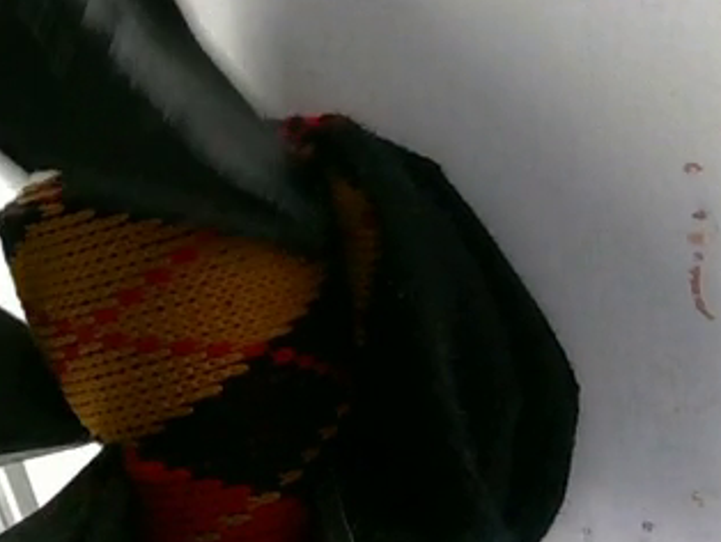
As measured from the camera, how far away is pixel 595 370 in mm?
124

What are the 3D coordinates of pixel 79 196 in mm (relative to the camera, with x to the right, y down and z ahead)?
(-35, -9, 111)

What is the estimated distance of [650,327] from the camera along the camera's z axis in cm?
11.7

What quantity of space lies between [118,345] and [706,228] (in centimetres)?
7.1

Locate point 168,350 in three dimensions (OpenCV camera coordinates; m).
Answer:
(-0.024, 0.010, 0.110)

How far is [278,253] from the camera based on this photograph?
4.52 inches

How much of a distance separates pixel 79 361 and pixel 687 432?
0.257 ft

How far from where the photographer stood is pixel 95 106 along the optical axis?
71mm

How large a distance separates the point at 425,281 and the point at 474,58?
0.029 metres

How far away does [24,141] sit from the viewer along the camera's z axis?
0.225 ft

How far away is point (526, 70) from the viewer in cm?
11.7

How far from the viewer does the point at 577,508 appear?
0.134m

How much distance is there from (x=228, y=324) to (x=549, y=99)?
0.048m

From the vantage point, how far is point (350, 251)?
122 millimetres

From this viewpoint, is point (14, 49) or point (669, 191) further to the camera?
point (669, 191)

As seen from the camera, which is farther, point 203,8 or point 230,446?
point 203,8

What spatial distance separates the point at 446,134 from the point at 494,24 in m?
0.017

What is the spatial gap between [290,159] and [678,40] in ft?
0.148

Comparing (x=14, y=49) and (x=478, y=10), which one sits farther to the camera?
(x=478, y=10)

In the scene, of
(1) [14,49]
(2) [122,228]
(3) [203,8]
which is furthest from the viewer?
(3) [203,8]

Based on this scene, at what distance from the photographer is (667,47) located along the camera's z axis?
10.5cm

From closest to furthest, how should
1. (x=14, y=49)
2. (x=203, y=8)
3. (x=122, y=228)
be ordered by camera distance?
(x=14, y=49) → (x=122, y=228) → (x=203, y=8)

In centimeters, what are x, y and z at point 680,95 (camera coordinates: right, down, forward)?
(3.5, -1.9, 10.5)
